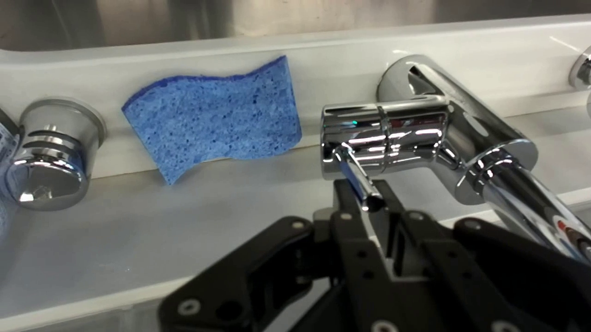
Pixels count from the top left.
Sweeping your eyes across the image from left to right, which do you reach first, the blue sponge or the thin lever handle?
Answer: The blue sponge.
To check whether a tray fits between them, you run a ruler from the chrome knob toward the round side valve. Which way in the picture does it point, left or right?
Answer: Right.
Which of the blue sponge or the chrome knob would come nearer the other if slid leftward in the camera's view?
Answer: The blue sponge.
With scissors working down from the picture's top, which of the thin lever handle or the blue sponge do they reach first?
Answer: The blue sponge.
